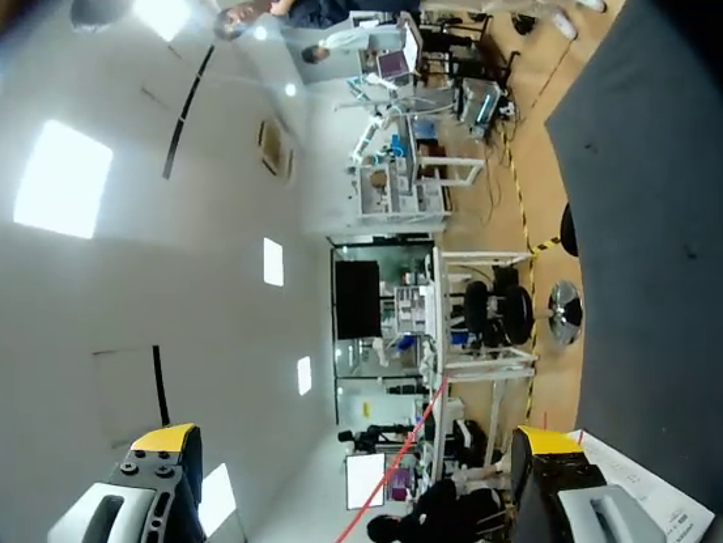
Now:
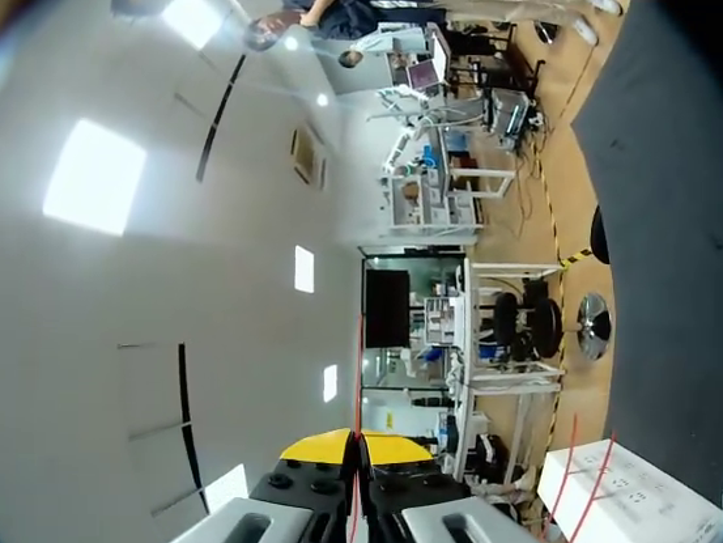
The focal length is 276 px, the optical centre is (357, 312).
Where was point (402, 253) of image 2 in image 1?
[370, 241]
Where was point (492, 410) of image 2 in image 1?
[467, 395]
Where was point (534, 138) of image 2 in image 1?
[504, 127]
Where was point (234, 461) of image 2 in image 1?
[217, 461]
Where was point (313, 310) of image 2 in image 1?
[282, 304]
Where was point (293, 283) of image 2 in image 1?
[262, 277]
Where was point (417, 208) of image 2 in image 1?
[385, 197]
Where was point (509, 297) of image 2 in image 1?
[479, 285]
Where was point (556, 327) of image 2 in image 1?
[527, 315]
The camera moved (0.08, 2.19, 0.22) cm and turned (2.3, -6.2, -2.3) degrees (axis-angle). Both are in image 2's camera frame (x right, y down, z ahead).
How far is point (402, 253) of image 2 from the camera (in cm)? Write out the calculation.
In image 1: (370, 241)
Lens distortion: small
With the camera's turn undone = (370, 241) rotated by (-2.3, 6.2, 2.3) degrees = (403, 253)
Parallax in x = 403 - 402 = 1 px, too small to triangulate
Depth ≈ 589.4 cm
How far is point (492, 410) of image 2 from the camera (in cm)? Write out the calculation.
In image 1: (467, 395)
Lens distortion: too large to triangulate
Depth ≈ 332.7 cm
